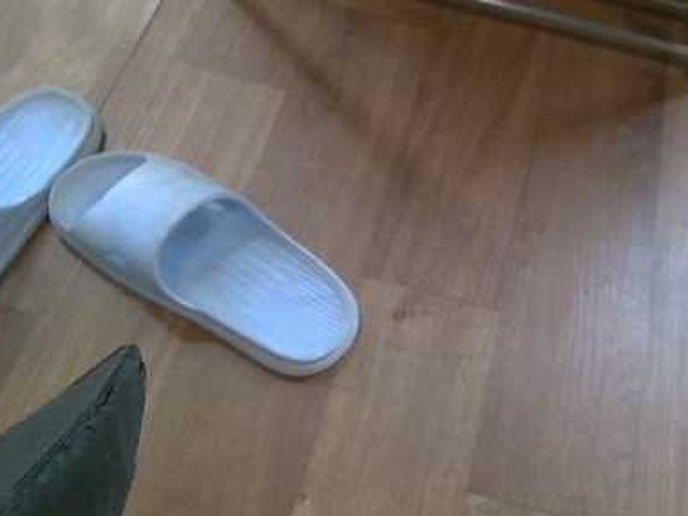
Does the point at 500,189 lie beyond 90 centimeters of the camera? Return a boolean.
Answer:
False
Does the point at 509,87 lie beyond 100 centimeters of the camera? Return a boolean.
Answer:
False
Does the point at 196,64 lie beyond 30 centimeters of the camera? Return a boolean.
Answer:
True
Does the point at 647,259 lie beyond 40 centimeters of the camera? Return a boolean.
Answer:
True
